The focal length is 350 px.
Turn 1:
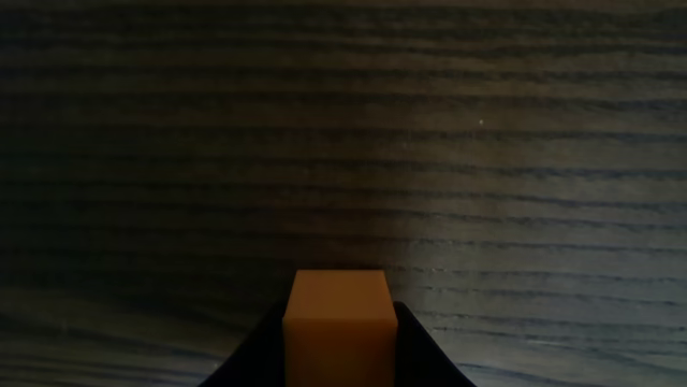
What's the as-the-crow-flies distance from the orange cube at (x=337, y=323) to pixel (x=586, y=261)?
8.7 cm
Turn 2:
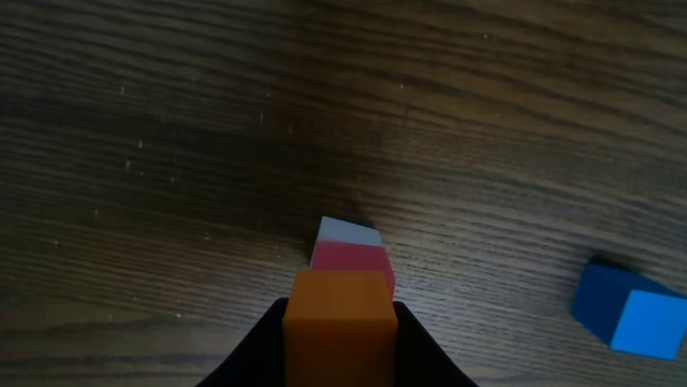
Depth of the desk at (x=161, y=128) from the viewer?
15.0 cm
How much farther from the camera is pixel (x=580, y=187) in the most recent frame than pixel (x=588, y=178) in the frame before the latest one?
4.6 cm
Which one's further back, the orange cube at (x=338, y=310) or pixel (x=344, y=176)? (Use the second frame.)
pixel (x=344, y=176)
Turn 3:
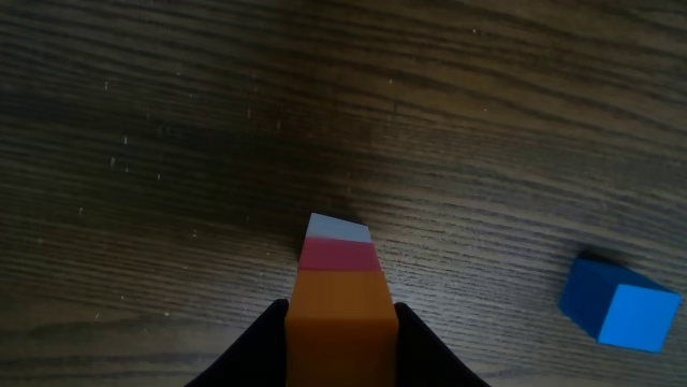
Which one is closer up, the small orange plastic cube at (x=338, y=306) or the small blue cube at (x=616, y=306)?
the small orange plastic cube
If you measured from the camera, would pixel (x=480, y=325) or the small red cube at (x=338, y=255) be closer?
the small red cube at (x=338, y=255)
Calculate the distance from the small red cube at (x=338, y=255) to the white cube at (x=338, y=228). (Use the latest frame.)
3.0 cm
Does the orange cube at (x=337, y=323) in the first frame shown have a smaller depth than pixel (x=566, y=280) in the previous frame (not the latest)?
yes
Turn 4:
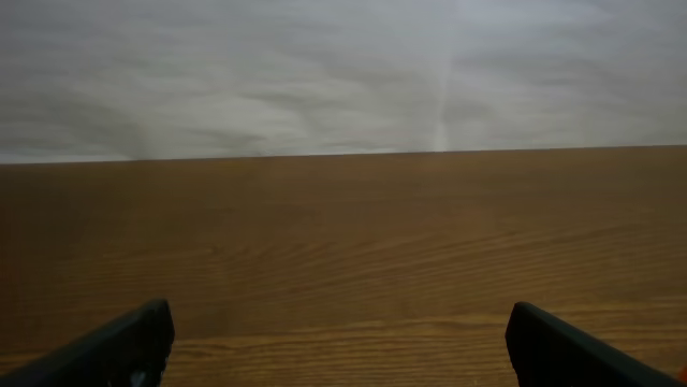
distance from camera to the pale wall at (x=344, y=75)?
58.0 cm
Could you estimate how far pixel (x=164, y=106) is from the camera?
57.3 cm
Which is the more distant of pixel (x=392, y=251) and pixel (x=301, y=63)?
pixel (x=301, y=63)
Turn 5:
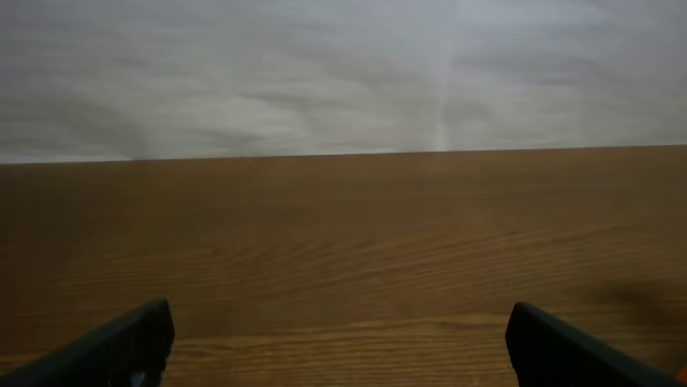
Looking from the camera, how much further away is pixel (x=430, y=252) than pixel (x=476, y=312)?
7.7 cm
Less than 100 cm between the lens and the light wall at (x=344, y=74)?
yes
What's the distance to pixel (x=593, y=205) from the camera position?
49.6 cm
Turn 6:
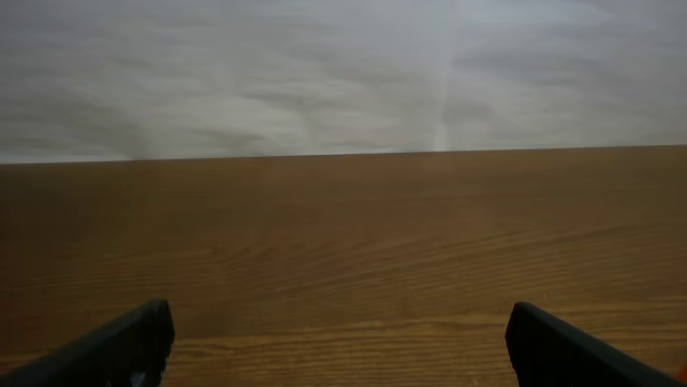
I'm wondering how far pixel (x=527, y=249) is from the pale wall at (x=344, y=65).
38.6 cm
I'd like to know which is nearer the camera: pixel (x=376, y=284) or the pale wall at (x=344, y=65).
pixel (x=376, y=284)
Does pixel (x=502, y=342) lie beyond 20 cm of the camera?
yes
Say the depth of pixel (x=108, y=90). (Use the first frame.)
9.4 cm
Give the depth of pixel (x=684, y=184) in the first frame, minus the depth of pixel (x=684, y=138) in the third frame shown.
-4.2 cm
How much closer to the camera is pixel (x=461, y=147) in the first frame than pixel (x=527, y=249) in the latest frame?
30.3 cm
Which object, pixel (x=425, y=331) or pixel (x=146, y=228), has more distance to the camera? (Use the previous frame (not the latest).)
pixel (x=146, y=228)
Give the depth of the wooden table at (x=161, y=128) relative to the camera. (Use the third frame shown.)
14.7 cm
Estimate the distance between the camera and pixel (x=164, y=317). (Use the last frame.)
9.6 cm
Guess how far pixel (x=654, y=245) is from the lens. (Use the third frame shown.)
15.8 cm
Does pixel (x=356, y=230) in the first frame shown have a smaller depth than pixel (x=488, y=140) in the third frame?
yes
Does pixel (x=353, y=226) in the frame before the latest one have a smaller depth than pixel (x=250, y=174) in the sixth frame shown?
yes
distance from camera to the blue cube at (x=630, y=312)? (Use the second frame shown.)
13.4 cm
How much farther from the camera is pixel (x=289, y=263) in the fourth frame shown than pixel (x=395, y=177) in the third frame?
22.6 cm
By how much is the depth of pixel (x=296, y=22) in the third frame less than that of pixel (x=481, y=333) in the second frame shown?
2.5 cm
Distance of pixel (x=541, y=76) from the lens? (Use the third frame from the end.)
61.4 cm
